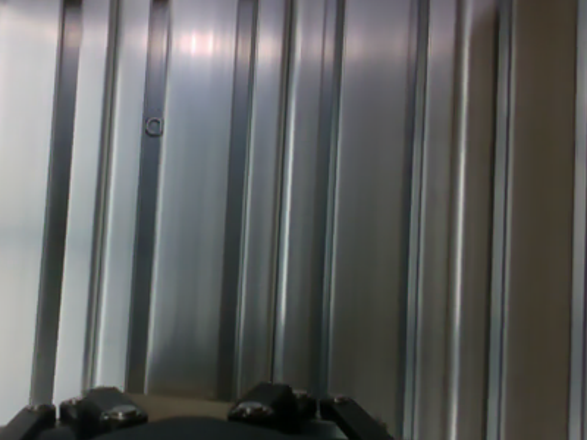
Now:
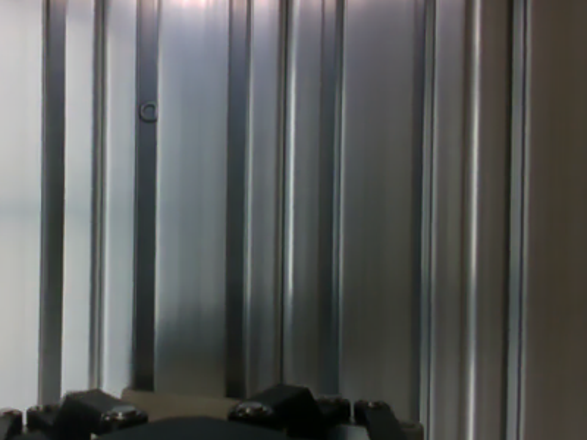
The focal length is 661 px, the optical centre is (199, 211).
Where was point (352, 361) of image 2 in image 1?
[340, 381]
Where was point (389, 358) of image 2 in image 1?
[376, 380]
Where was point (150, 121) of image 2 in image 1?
[155, 135]
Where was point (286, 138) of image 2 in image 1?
[285, 161]
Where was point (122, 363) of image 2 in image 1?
[117, 367]
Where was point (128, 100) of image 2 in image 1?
[135, 116]
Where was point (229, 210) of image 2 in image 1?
[227, 227]
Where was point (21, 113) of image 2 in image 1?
[31, 123]
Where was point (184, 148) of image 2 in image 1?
[186, 165]
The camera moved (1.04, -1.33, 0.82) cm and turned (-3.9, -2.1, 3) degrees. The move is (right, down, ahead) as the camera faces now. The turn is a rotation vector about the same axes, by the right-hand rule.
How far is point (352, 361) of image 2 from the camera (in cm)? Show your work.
Match in image 1: (340, 381)
Lens distortion: small
Without the rotation = (340, 381) rotated by (3.9, 2.1, -3) degrees = (371, 327)
Shift in y = 327 − 361 = -34 px
Pixels from centre = 327 − 211 = 116 px
Depth = (focal length × move down − pixels from centre × move ahead) ÷ shift = (661 × (-1.33) − 116 × 0.82) ÷ (-34) = (-879.13 − 95.12) ÷ (-34) = -974.25 ÷ (-34) = 28.7 cm
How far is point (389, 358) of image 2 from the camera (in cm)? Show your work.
Match in image 1: (376, 380)
Lens distortion: small
Without the rotation = (376, 380) rotated by (3.9, 2.1, -3) degrees = (407, 324)
Shift in y = 324 − 358 = -34 px
Pixels from centre = 324 − 211 = 113 px
Depth = (focal length × move down − pixels from centre × move ahead) ÷ shift = (661 × (-1.33) − 113 × 0.82) ÷ (-34) = (-879.13 − 92.66) ÷ (-34) = -971.79 ÷ (-34) = 28.6 cm
